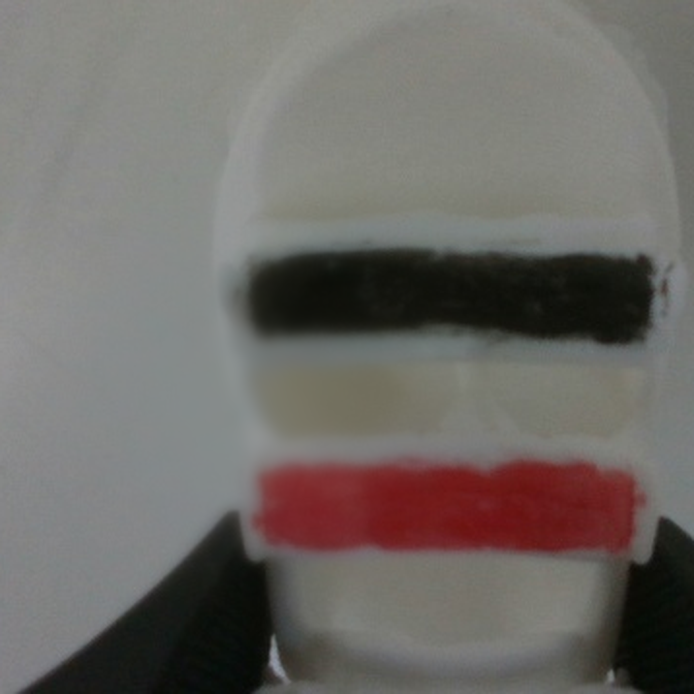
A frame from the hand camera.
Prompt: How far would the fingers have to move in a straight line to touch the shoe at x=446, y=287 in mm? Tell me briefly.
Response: 51 mm, roughly.

